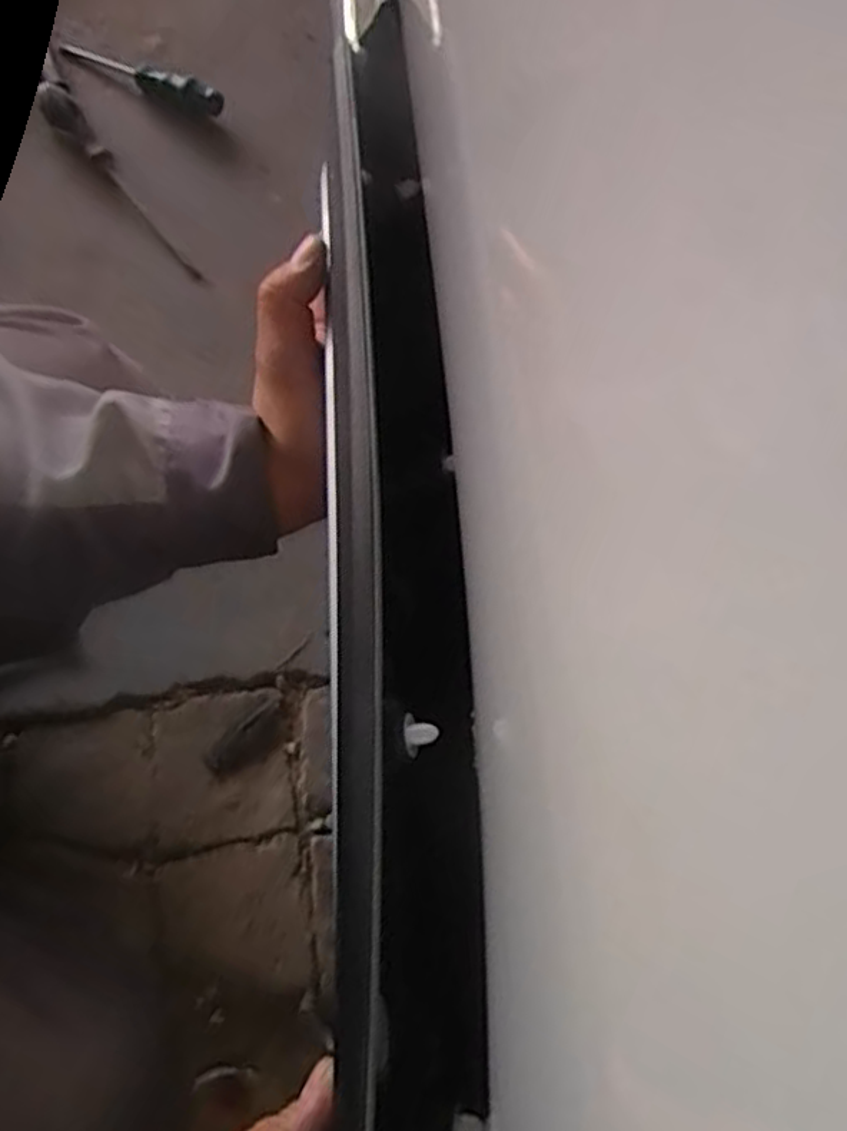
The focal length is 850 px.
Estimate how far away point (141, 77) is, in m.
0.914
